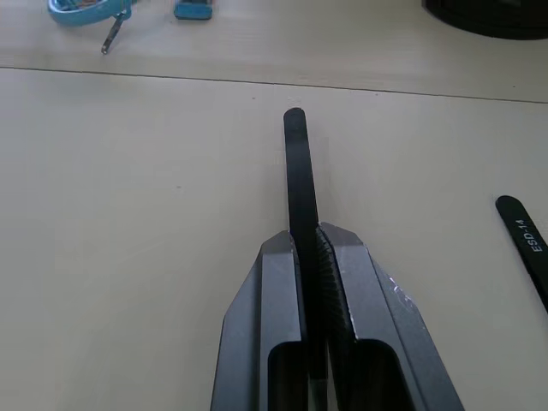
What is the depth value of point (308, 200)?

11.3cm

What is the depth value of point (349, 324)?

6.1cm

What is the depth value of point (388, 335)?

6.0cm

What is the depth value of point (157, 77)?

17.3cm

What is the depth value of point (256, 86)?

16.6cm

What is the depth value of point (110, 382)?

8.7cm

